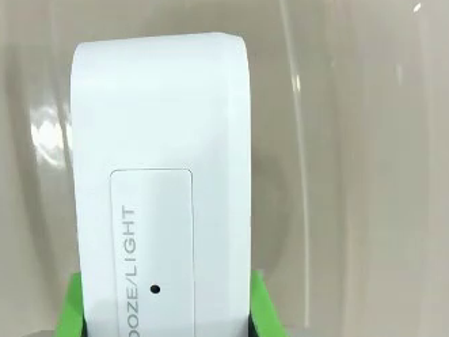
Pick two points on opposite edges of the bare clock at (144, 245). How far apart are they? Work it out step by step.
Real size ≈ 4.2 cm
Opposite edges: (77, 245), (250, 245)
Size in the image = 250 − 77 = 173 px
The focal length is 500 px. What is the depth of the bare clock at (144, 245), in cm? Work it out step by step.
Distance from the camera = focal length × real size ÷ size in the image = 500 × 4.2 ÷ 173 = 12.1 cm
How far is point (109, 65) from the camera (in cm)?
11.4
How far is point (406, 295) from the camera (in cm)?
23.5
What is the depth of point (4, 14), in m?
0.23
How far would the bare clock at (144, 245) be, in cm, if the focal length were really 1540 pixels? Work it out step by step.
Distance from the camera = focal length × real size ÷ size in the image = 1540 × 4.2 ÷ 173 = 37.4 cm
